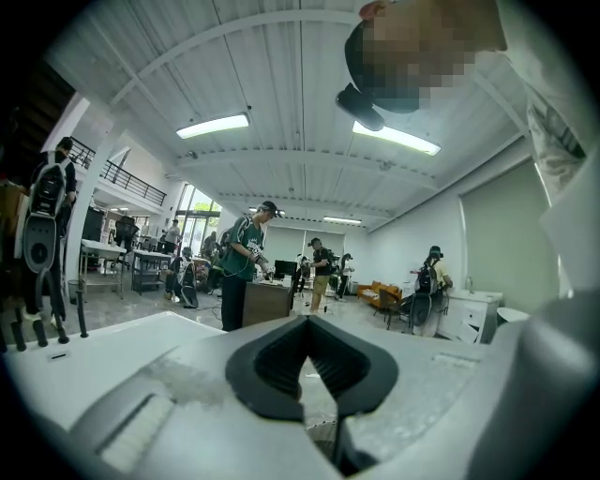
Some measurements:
Tell me the distance from the camera to the spot at [194, 201]. Answer in metres.
Answer:
The camera's distance to the spot at [194, 201] comes out to 4.22 m.
What's the range from the camera to the spot at [326, 115]? Answer in metres.
Answer:
From the viewpoint of this photo, the spot at [326, 115] is 1.39 m away.
What's the z-distance of the spot at [427, 187] from the camera? Answer in metres.
Answer:
The z-distance from the camera to the spot at [427, 187] is 1.95 m.
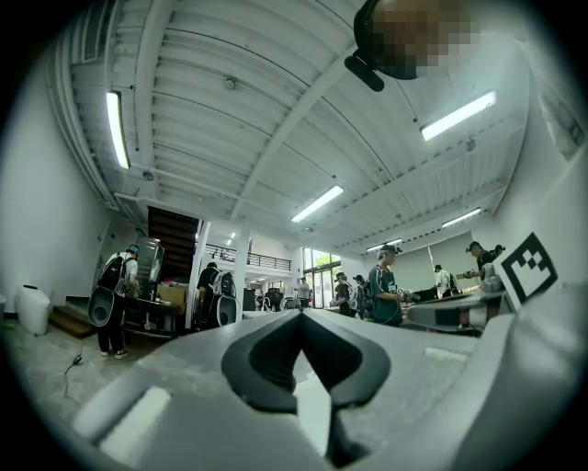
Tell me the distance from the camera to the spot at [194, 155]. Answer in metres.
Answer:
The camera's distance to the spot at [194, 155] comes out to 1.49 m.
What's the range from the camera to the spot at [245, 290]? Answer in metres.
Answer:
From the viewpoint of this photo, the spot at [245, 290] is 2.91 m away.
What's the z-distance of the spot at [204, 231] from the camera? Answer in metres.
Answer:
The z-distance from the camera to the spot at [204, 231] is 2.67 m.
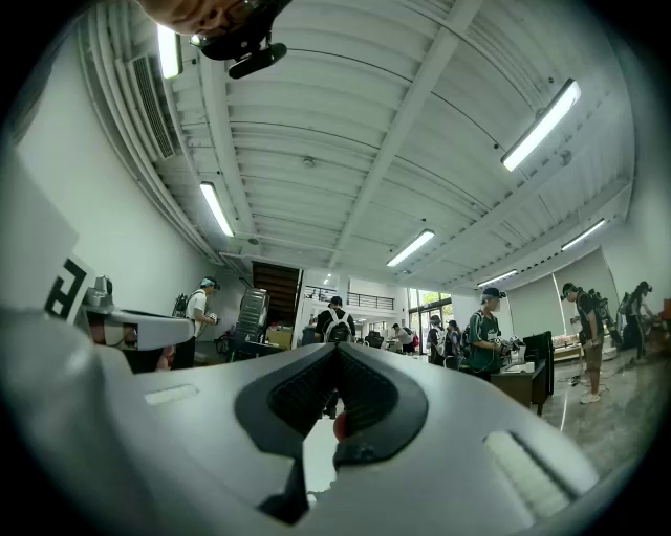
Tell me the distance from the camera to the spot at [474, 259]. Answer in metres.
Answer:
The camera's distance to the spot at [474, 259] comes out to 2.89 m.
What's the range from the camera to the spot at [214, 137]? Answer in metres.
Answer:
From the viewpoint of this photo, the spot at [214, 137] is 1.07 m away.
What's the z-distance of the spot at [445, 215] from the camera? Answer in metres.
Answer:
The z-distance from the camera to the spot at [445, 215] is 1.97 m.
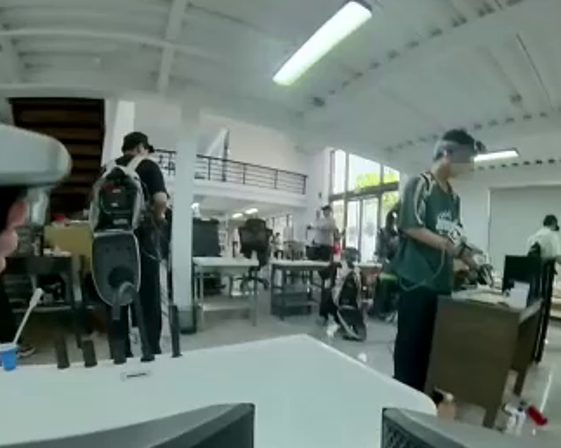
Tell me the distance from the camera to the spot at [318, 136]. Answer in metres.
Answer:
The camera's distance to the spot at [318, 136] comes out to 3.80 m.
What's the range from the camera to the spot at [186, 70]? Answer in metres.
Answer:
From the viewpoint of this photo, the spot at [186, 70] is 2.72 m away.
What's the z-distance of the spot at [150, 73] from the camera? Answer in metres.
Answer:
The z-distance from the camera to the spot at [150, 73] is 2.72 m.
